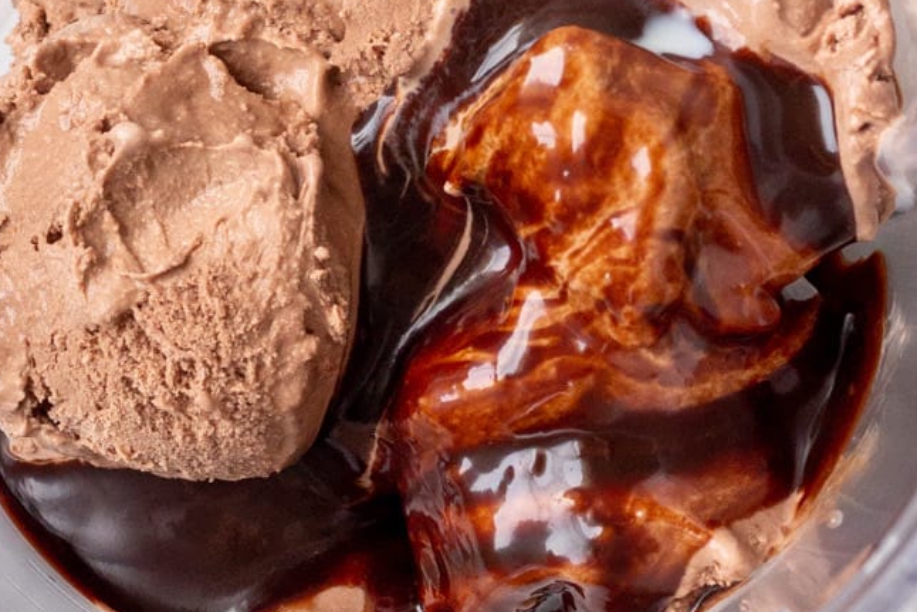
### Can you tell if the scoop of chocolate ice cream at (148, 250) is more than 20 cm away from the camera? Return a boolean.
True

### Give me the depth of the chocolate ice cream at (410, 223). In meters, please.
It's roughly 0.400 m from the lens.

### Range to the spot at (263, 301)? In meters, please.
I'd say 0.380 m.

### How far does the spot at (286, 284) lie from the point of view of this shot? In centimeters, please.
I'd say 37.9 cm.

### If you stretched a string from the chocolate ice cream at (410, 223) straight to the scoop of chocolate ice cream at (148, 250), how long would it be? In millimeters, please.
I get 37 mm.

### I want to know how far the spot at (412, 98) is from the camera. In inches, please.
Looks like 15.6 in.

